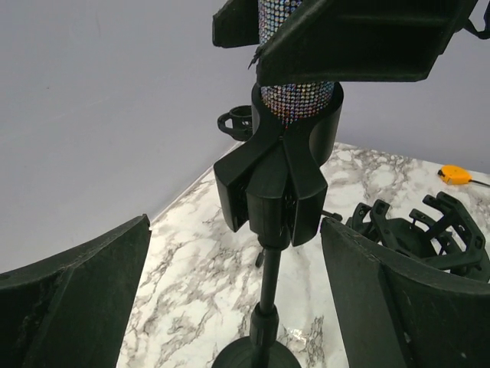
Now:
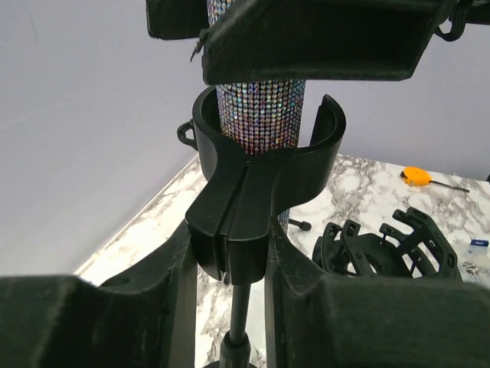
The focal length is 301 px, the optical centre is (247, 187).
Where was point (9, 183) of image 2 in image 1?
[72, 161]
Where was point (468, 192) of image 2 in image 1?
out of view
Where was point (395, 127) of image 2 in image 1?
[434, 124]
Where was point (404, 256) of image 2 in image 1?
[433, 240]
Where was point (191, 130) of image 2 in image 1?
[230, 120]
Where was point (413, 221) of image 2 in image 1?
[442, 206]
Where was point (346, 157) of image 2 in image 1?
[381, 153]
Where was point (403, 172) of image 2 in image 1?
[440, 170]
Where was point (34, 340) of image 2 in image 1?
on the gripper
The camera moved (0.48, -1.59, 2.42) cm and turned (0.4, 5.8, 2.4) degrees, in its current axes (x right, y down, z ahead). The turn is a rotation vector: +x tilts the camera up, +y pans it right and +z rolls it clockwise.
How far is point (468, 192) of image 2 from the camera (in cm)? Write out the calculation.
Match in image 1: out of view, so can't triangulate
Depth by eye ≈ 69.7 cm
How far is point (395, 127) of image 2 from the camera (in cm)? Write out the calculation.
Match in image 1: (434, 124)
Lens distortion: small
Without the rotation = (434, 124) rotated by (-0.4, -5.8, -2.4) degrees = (391, 123)
Disparity in x = 391 - 395 = -4 px, too small to triangulate
Depth by eye ≈ 77.9 cm
